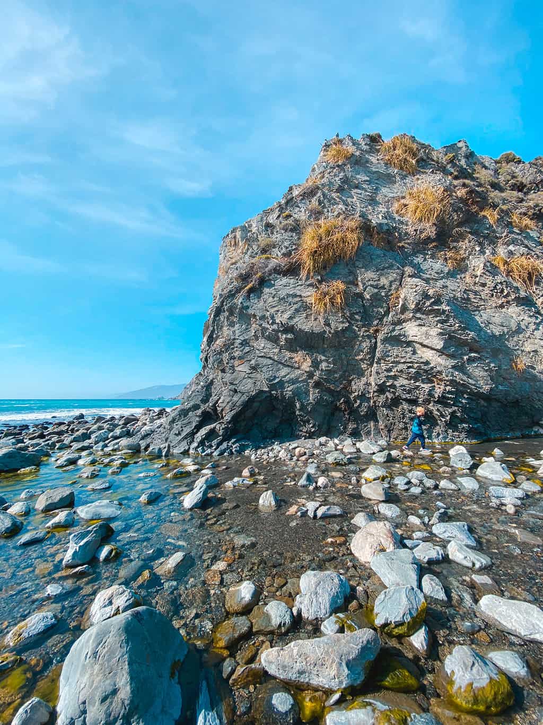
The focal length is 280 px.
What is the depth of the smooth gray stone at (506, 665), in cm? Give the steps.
Opposite edges: (492, 650), (528, 682)
Actual size: about 39.1 cm
Apparent size = sqrt((528 - 492)^2 + (682 - 650)^2) = 48 px
Depth = focal length * actual size / apparent size = 280 * 39.1 / 48 = 228.1 cm
